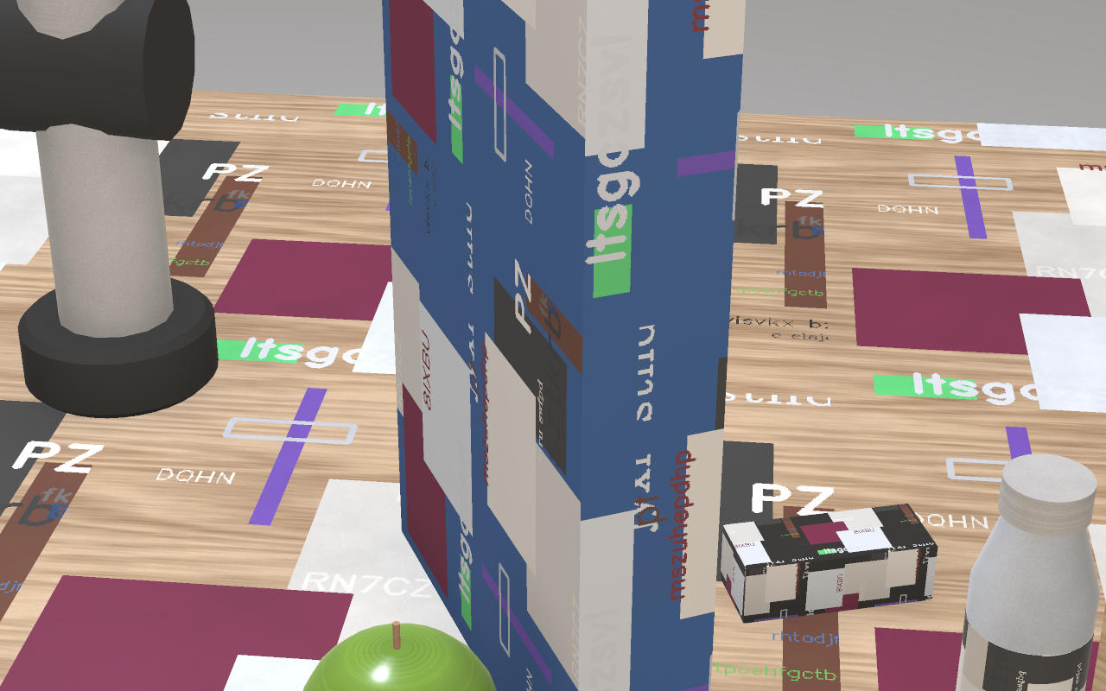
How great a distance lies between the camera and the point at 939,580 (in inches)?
32.95

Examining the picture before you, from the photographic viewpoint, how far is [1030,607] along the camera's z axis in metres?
0.65

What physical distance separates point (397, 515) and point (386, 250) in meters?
0.27

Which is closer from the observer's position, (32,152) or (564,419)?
(564,419)

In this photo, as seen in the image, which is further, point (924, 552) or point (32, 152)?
point (32, 152)

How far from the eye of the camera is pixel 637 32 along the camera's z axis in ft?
1.86

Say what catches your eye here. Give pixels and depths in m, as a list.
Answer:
- bottle [1033, 583]: 0.648 m

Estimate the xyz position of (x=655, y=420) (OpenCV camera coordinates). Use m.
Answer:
(0.032, 0.024, 0.631)

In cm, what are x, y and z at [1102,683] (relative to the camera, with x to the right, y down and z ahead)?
(20.7, 12.7, 75.5)

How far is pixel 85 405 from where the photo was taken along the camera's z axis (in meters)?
0.95

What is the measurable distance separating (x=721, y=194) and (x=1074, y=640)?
0.635 ft

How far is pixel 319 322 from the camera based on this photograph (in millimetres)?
1042

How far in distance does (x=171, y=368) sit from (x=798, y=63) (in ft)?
10.29

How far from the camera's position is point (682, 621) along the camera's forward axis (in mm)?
672

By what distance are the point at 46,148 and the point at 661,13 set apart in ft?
1.43

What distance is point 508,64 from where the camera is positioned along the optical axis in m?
0.63

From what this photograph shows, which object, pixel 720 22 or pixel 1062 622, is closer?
pixel 720 22

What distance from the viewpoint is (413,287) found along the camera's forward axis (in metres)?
0.78
